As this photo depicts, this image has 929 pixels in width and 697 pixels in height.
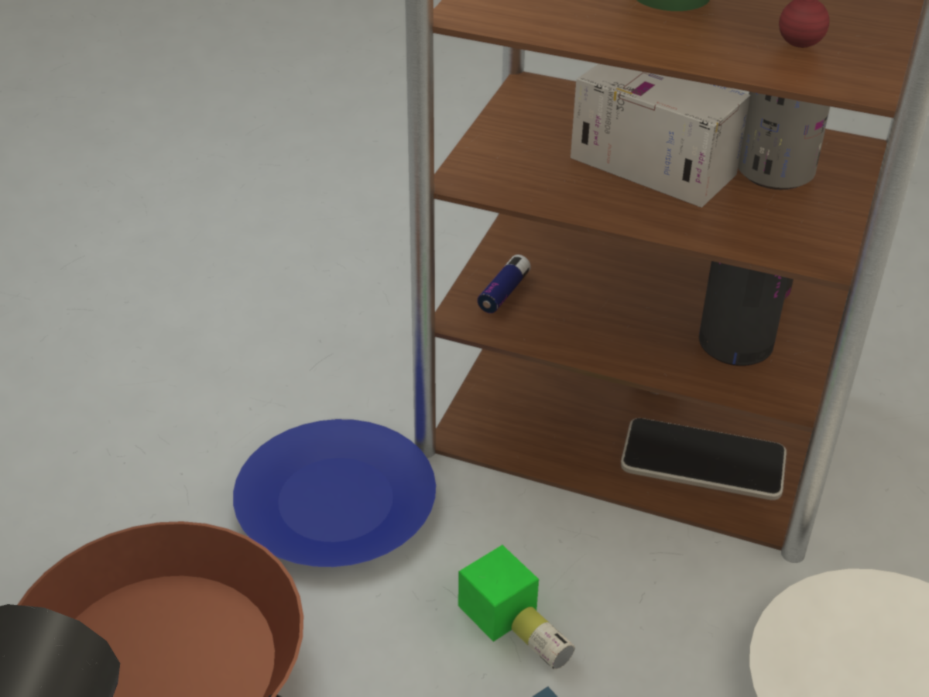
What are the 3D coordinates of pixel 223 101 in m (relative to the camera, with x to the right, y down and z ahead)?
(-0.336, -0.344, 1.758)

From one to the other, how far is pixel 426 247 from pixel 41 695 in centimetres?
58.3

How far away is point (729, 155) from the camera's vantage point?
1.03m

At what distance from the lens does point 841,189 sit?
105.0 cm

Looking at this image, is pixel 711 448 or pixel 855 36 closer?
pixel 855 36

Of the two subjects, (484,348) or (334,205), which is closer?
(484,348)

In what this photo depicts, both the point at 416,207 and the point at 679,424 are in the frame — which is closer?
the point at 416,207

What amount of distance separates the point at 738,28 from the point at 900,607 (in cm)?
50.9

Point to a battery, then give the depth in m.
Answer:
(543, 638), 1.035 m

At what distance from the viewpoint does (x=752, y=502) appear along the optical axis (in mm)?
1180

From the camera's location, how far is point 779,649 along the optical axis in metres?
1.04

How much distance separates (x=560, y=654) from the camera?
1029 millimetres

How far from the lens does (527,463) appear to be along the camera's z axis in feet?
3.99

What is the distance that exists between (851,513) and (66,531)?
2.380 feet

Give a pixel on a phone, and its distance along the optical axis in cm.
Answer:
(704, 458), 121.2 cm

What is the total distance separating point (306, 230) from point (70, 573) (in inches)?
22.80

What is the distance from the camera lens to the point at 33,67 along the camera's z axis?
1829 mm

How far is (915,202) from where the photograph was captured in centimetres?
158.2

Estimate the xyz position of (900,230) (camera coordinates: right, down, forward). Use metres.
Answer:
(0.531, -0.144, 1.534)
